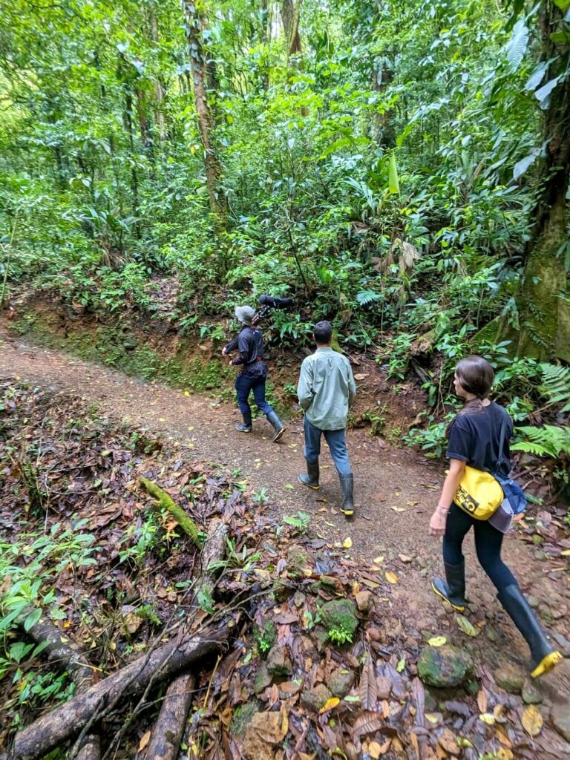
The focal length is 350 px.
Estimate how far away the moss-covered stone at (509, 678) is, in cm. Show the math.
Endpoints: (494, 678), (525, 678)
Real size ≈ 21.9 cm
Size in the image = 525 − 494 = 31 px
Distance = focal length × real size / size in the image = 350 × 21.9 / 31 = 247.3 cm
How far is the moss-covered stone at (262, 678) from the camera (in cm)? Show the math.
Endpoints: (266, 664), (254, 693)
Real size ≈ 23.6 cm
Size in the image = √((266 − 254)² + (693 − 664)²) = 31 px
Distance = focal length × real size / size in the image = 350 × 23.6 / 31 = 266.5 cm
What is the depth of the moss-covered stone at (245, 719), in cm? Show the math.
Endpoints: (254, 700), (232, 734)
Real size ≈ 29.0 cm
Size in the image = √((254 − 232)² + (734 − 700)²) = 40 px
Distance = focal length × real size / size in the image = 350 × 29.0 / 40 = 253.8 cm
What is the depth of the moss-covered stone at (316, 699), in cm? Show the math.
Endpoints: (305, 706), (326, 686)
Real size ≈ 20.5 cm
Size in the image = √((326 − 305)² + (706 − 686)²) = 29 px
Distance = focal length × real size / size in the image = 350 × 20.5 / 29 = 247.4 cm
